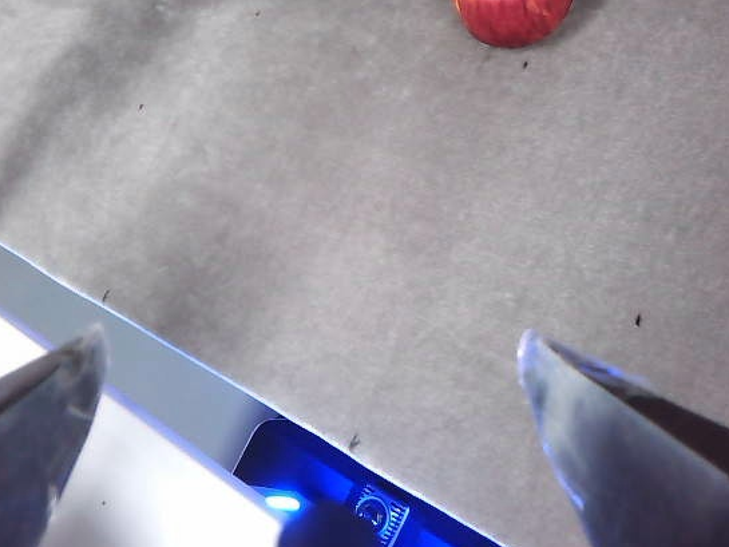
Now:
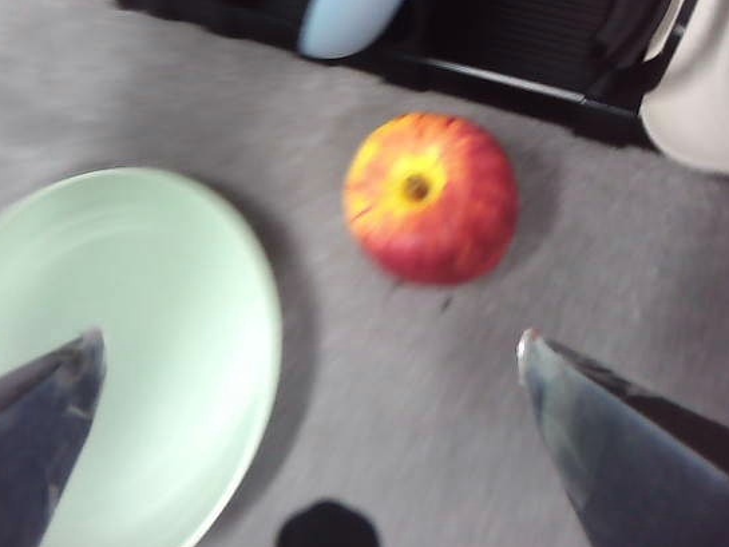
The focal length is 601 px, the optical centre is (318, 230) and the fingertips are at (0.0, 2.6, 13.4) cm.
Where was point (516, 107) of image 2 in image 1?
out of view
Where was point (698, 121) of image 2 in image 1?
out of view
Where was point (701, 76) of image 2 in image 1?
out of view
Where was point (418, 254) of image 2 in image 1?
[500, 2]
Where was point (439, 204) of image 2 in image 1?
out of view
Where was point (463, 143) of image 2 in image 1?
out of view
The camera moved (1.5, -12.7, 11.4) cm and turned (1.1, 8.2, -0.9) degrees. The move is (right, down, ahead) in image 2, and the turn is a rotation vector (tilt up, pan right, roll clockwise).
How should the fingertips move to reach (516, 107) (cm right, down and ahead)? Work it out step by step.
Match in image 1: out of view, so can't triangulate
Estimated depth ≈ 29.8 cm
Right of the camera = (x - centre x) × depth / focal length = (516 - 318) × 29.8 / 601 = 9.8 cm
Down from the camera = (y - centre y) × depth / focal length = (107 - 230) × 29.8 / 601 = -6.1 cm
Offset = (right, down, depth) - fingertips = (9.8, -6.1, 29.8) - (0.0, 2.6, 13.4) = (9.8, -8.7, 16.4) cm
Is that point where the fingertips would close? no
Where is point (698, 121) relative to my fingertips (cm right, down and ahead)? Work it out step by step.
Match in image 1: out of view, so can't triangulate
Estimated depth ≈ 24.0 cm
Right of the camera = (x - centre x) × depth / focal length = (698 - 318) × 24.0 / 601 = 15.2 cm
Down from the camera = (y - centre y) × depth / focal length = (121 - 230) × 24.0 / 601 = -4.4 cm
Offset = (right, down, depth) - fingertips = (15.2, -4.4, 24.0) - (0.0, 2.6, 13.4) = (15.2, -7.0, 10.6) cm
Is that point where the fingertips would close? no
